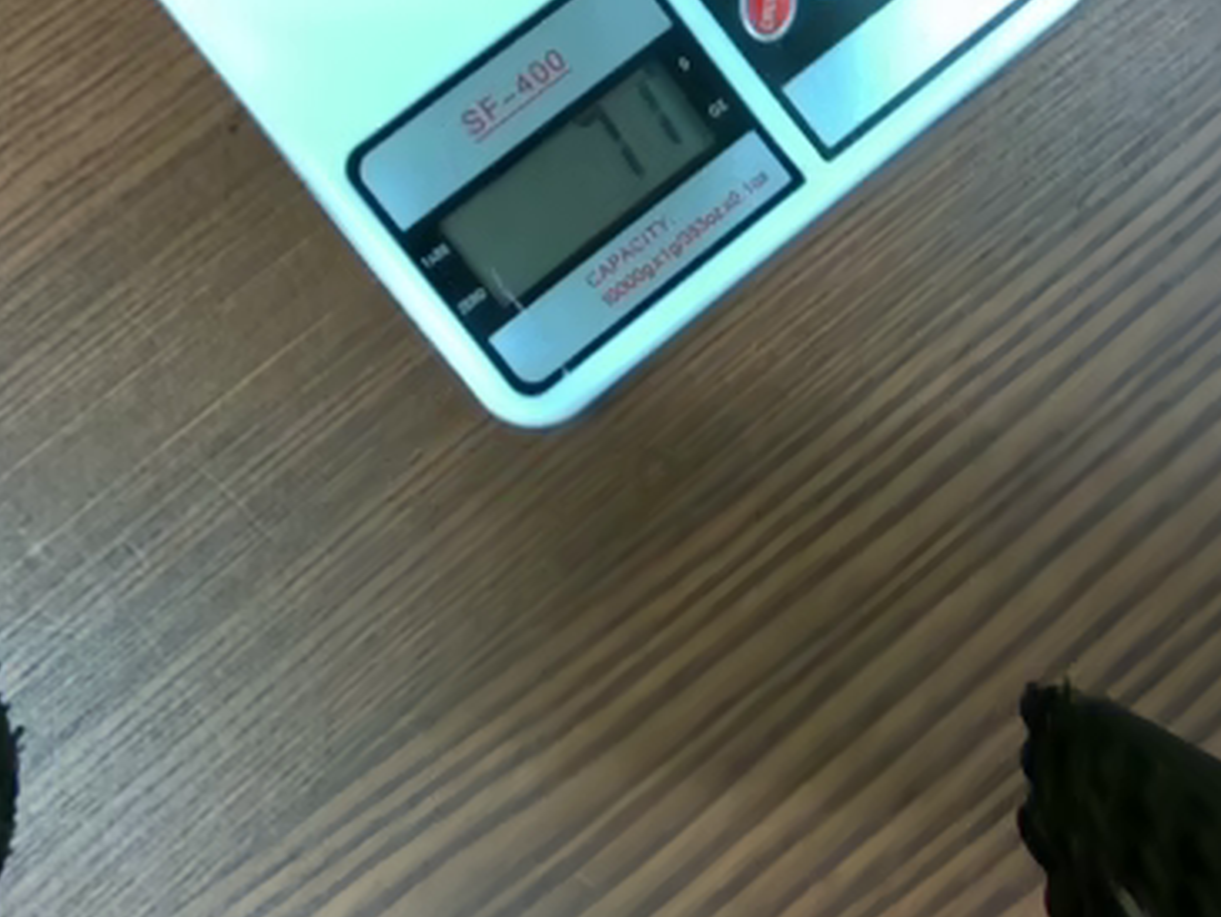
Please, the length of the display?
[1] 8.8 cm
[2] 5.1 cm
2
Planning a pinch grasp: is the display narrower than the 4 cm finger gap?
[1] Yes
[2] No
1
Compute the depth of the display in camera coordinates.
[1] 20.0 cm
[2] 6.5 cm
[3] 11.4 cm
1
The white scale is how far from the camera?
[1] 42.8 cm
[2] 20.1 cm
2
